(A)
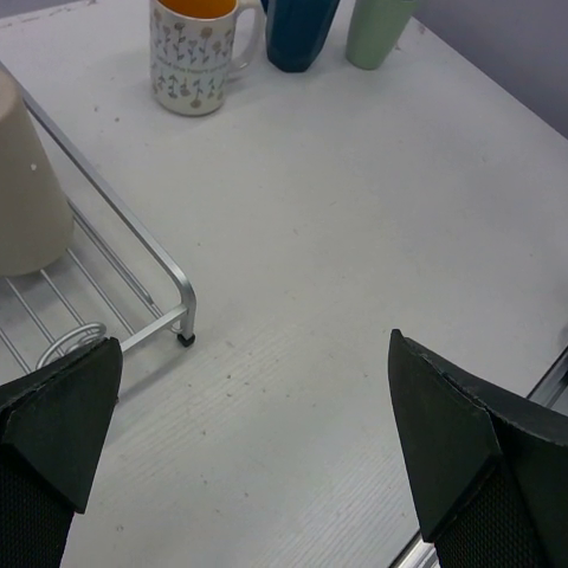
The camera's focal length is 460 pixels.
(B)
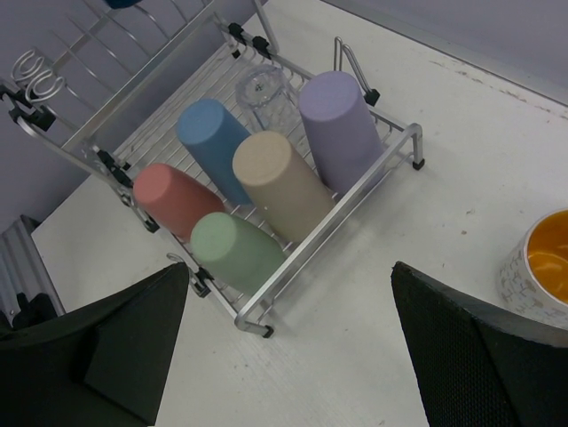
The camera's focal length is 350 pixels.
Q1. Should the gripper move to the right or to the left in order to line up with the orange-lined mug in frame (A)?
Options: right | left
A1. left

